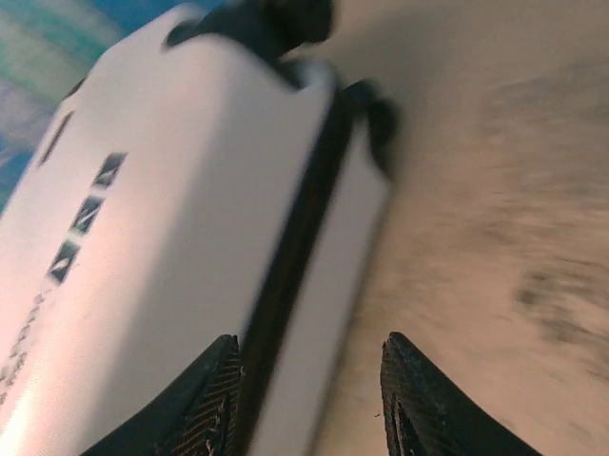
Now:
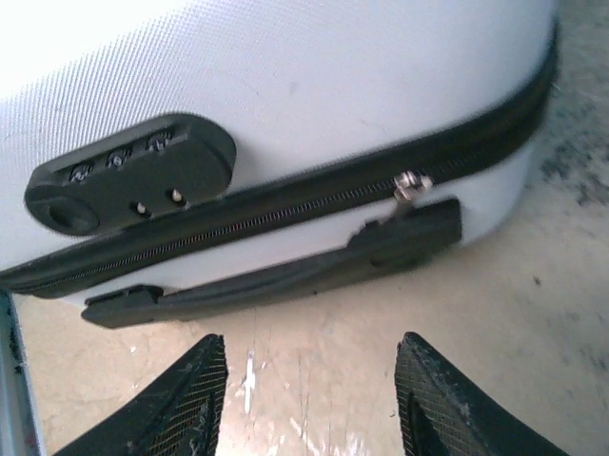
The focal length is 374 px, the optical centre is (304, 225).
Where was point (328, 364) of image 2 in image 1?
out of view
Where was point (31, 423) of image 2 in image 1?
out of view
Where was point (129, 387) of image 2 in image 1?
out of view
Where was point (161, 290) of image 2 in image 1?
hidden
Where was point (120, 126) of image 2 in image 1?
hidden
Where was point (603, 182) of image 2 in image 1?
[574, 320]
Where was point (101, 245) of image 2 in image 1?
hidden
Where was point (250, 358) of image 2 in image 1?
out of view
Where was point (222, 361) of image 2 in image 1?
on the gripper
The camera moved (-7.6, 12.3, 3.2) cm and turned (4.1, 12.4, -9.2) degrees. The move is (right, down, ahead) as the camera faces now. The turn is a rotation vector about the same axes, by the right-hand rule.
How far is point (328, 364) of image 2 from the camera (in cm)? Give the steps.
In image 1: out of view, so can't triangulate
Estimated depth ≈ 22.7 cm
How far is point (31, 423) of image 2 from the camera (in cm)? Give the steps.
In image 1: out of view, so can't triangulate
Estimated depth ≈ 29.5 cm
